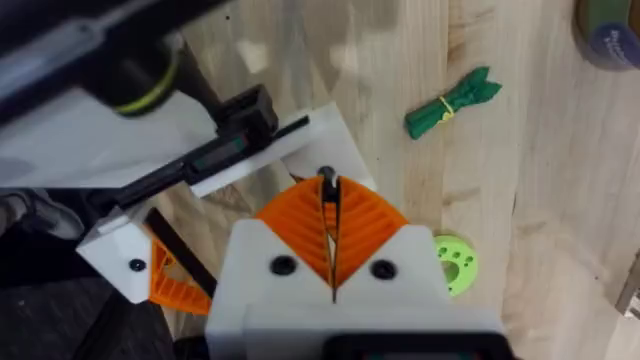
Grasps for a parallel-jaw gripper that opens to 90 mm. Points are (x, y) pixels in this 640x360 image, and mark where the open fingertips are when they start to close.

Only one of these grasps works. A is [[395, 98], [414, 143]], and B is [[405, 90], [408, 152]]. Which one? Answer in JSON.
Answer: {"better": "B", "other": "off_balance"}

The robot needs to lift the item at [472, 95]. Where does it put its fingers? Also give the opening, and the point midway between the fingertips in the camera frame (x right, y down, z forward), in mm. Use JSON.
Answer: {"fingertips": [[436, 86], [454, 118]], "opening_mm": 42, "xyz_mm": [126, -75, 380]}

